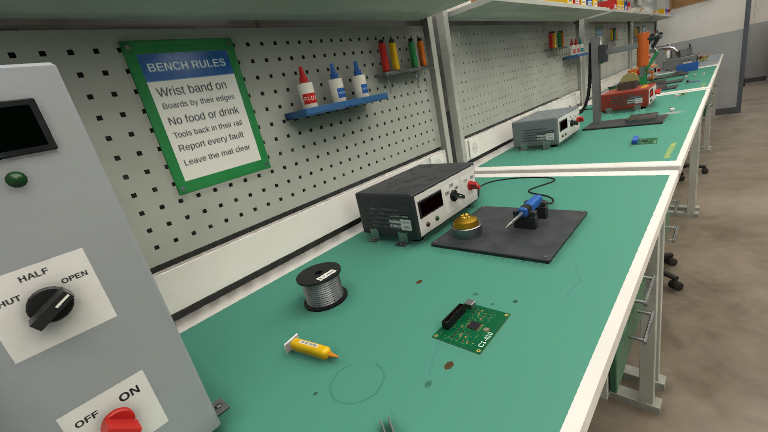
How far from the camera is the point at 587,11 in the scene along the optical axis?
211.0 cm

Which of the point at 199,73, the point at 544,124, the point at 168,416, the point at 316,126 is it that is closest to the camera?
the point at 168,416

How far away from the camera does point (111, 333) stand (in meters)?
0.354

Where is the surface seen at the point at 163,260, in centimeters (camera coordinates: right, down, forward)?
(-45.4, 9.2, 72.9)

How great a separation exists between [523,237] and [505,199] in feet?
1.003

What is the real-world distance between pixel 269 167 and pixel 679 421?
5.029 ft

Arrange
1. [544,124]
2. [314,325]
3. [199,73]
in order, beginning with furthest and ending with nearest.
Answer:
[544,124] > [199,73] > [314,325]

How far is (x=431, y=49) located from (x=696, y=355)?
62.28 inches

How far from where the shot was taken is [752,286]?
1704 mm

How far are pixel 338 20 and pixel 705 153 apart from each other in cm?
434.4

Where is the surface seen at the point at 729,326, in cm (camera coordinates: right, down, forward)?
(147.0, 47.0, 150.8)

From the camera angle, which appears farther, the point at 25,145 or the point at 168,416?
the point at 168,416

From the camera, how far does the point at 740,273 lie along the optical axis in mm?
1810

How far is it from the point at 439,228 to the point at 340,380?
0.535m

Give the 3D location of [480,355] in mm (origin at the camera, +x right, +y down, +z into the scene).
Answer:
(131, 189, 479)

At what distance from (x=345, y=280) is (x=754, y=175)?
12.484 feet

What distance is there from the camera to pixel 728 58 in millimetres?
4870

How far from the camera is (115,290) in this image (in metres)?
0.354

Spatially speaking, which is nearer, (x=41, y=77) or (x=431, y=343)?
(x=41, y=77)

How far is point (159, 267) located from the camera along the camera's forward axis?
74.6 centimetres

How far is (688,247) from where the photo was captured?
6.974ft

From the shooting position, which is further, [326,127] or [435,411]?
[326,127]

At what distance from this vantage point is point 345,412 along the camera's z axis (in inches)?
17.19
